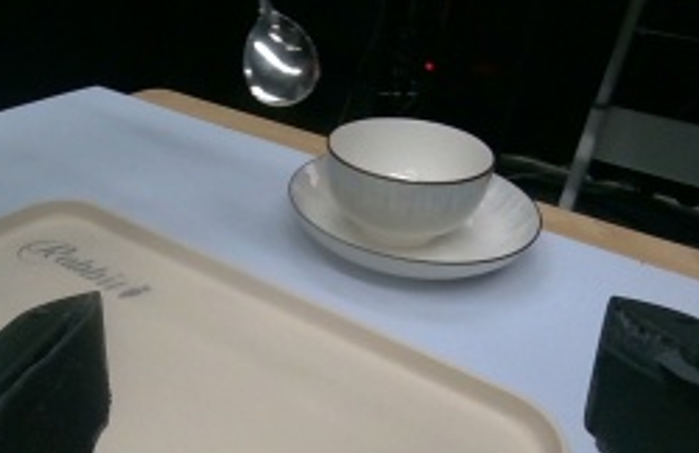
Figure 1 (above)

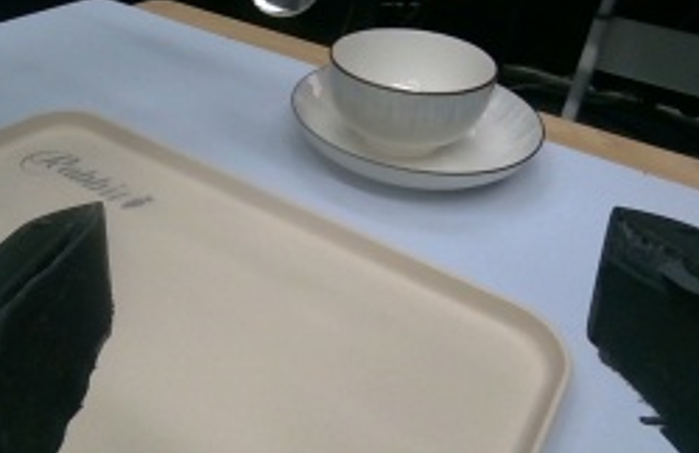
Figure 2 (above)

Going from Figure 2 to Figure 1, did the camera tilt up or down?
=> Up.
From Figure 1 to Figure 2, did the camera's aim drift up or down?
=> Down.
